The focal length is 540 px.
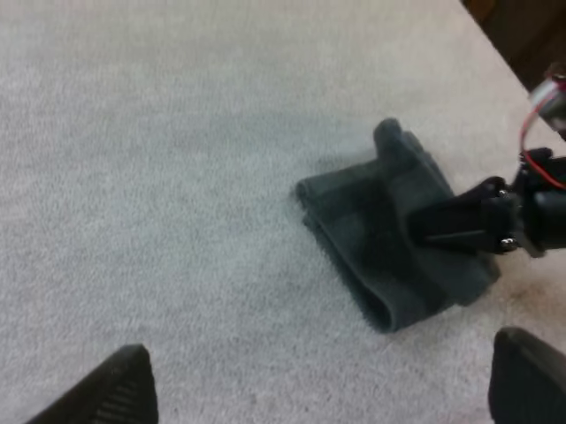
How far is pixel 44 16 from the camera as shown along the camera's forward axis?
0.439 metres

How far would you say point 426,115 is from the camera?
56.4cm

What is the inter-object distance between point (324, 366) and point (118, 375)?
317 mm

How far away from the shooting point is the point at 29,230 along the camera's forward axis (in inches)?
14.09

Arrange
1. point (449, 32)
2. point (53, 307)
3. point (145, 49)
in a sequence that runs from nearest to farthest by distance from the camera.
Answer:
point (53, 307) → point (145, 49) → point (449, 32)

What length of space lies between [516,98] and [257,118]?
34.4 centimetres

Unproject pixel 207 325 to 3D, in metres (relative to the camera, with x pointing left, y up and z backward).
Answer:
(0.058, -0.070, -0.362)

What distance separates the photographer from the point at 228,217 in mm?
405

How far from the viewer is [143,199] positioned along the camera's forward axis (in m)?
0.397

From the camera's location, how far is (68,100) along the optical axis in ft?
1.358

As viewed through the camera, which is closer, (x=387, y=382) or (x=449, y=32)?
(x=387, y=382)

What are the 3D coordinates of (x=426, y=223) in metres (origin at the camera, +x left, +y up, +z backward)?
(-0.101, -0.001, -0.411)

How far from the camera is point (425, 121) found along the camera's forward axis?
558mm

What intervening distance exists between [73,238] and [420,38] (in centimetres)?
44.6

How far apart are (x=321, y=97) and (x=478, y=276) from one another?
0.222 meters

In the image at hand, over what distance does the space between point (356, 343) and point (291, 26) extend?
32.4 centimetres

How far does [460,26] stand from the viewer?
0.664 meters

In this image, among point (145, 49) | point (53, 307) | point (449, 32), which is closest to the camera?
point (53, 307)

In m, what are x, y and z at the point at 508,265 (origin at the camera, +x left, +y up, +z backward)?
(-0.199, -0.041, -0.504)

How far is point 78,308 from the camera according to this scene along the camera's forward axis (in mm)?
339

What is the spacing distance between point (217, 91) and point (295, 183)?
11.0 cm

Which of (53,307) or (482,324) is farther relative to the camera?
(482,324)
